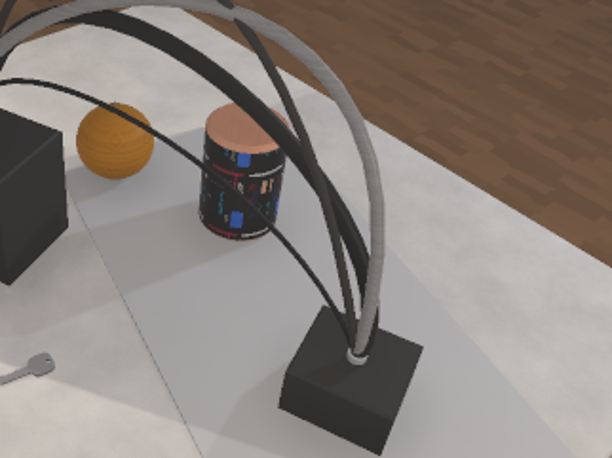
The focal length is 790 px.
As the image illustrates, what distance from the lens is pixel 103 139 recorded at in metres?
0.721

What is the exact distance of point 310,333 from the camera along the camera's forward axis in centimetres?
60.2

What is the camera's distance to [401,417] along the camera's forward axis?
2.031 feet

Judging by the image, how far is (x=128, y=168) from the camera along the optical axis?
740mm

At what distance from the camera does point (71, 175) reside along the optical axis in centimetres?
76.5

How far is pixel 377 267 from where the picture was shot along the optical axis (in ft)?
1.814

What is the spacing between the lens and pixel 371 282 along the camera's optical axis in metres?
0.559

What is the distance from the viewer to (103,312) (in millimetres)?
646

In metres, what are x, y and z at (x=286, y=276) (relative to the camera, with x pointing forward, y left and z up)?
(0.708, 0.019, -0.042)

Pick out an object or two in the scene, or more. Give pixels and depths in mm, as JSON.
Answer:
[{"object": "can", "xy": [242, 170], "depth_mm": 671}]
